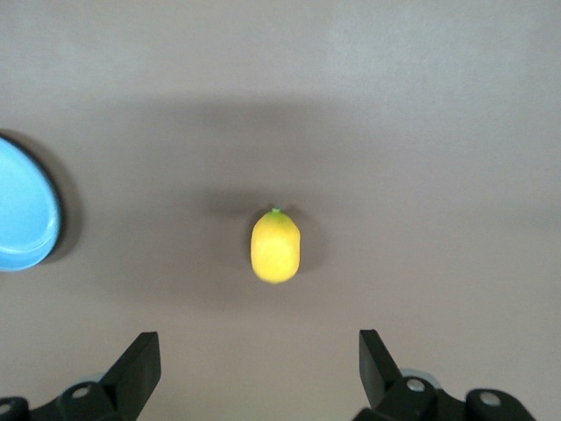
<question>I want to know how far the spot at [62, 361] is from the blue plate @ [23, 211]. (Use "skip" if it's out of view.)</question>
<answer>Roughly 277 mm.</answer>
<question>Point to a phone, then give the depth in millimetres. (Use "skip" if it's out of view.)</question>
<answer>skip</answer>
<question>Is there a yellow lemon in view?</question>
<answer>Yes.</answer>
